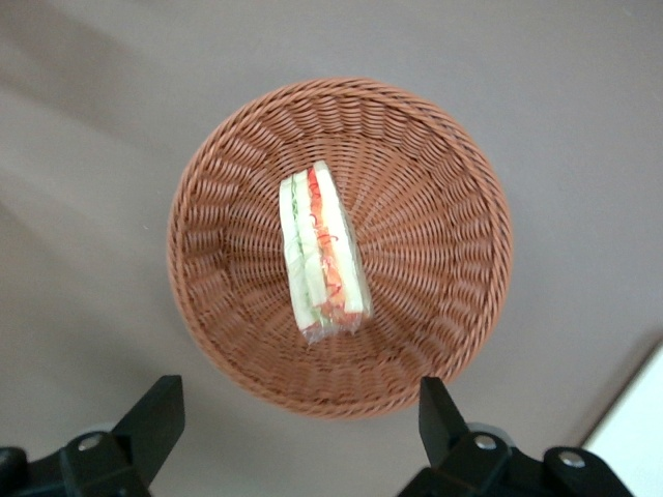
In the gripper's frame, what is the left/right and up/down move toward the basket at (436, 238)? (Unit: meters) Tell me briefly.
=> It's 0.109 m right and 0.031 m up.
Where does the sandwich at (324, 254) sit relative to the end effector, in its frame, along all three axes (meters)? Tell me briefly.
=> That's 0.006 m right, 0.030 m up and 0.137 m forward.
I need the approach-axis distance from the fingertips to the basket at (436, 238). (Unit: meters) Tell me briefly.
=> 0.218 m from the fingertips.
